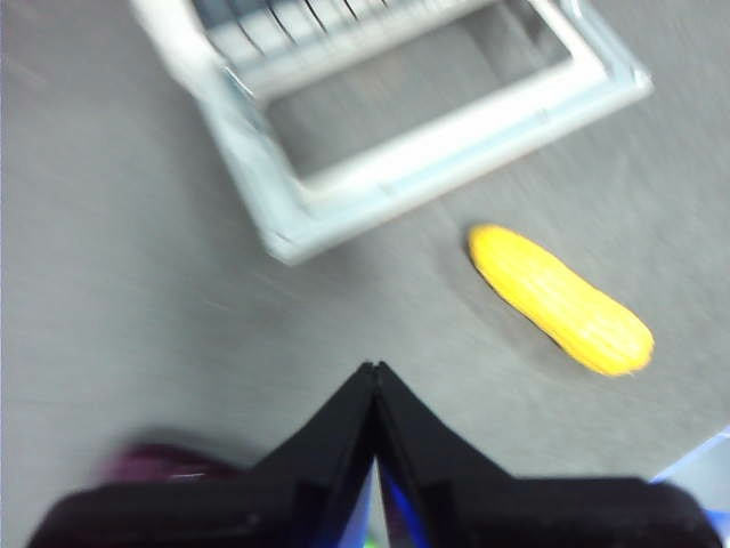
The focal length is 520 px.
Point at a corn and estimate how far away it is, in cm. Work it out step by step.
Location: (559, 299)
Edge pixels: (467, 237), (644, 365)
Apparent size = √((644 - 467)² + (365 - 237)²) = 218 px
Actual size ≈ 13.6 cm
Depth = focal length · actual size / apparent size = 520 · 13.6 / 218 = 32.4 cm
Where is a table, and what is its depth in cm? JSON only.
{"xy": [124, 297], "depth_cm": 36.0}
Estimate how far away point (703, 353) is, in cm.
36.2
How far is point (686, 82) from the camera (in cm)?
42.0
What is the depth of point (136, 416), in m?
0.34
